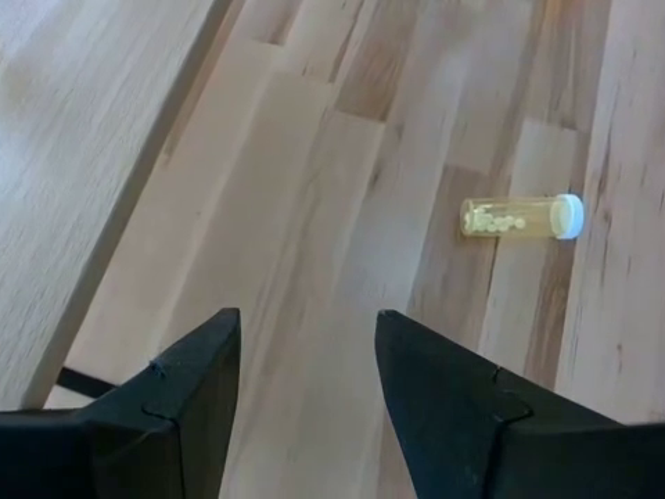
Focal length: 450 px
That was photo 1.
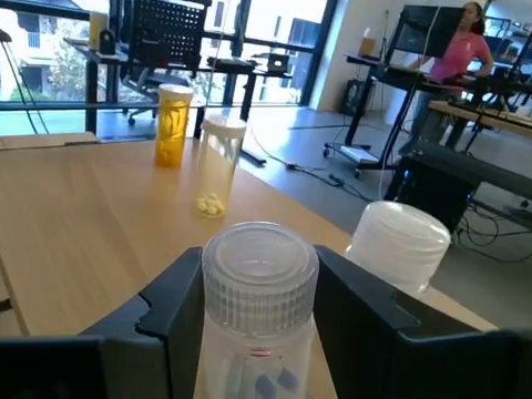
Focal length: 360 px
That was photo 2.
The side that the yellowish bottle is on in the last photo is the left.
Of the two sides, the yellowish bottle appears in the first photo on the right.
